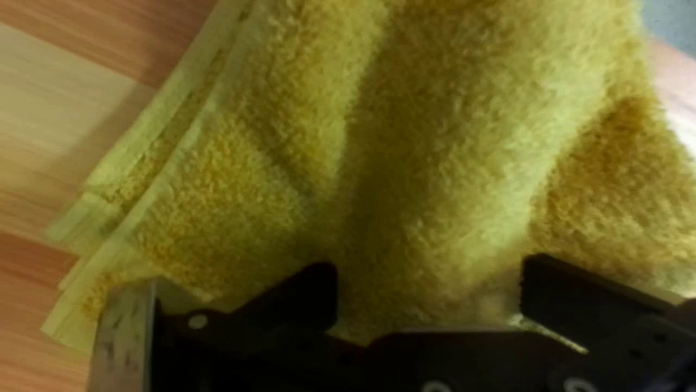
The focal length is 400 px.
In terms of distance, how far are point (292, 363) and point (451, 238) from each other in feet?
0.193

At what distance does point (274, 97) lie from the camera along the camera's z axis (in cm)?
10.9

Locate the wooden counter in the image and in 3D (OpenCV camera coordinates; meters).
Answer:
(64, 108), at (-0.079, -0.025, 0.112)

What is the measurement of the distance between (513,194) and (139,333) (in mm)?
102

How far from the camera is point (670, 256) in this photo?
0.387 feet

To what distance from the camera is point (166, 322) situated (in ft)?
0.302

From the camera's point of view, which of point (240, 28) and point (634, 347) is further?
point (240, 28)

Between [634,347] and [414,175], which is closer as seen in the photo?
[634,347]

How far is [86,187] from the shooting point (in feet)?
0.381

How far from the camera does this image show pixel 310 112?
0.111 meters

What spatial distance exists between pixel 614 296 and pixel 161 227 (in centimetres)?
12.5

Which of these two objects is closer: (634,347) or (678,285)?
(634,347)

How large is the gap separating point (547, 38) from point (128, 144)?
11.7 cm

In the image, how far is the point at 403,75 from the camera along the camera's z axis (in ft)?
0.360

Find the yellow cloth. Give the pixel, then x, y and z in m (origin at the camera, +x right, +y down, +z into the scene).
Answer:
(445, 163), at (0.027, -0.009, 0.109)

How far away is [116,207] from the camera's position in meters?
0.118

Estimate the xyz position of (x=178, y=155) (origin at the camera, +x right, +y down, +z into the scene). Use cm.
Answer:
(-4.8, -1.2, 11.4)

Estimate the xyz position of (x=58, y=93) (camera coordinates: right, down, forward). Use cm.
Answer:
(-8.0, -2.9, 11.1)

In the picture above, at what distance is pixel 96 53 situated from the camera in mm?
109
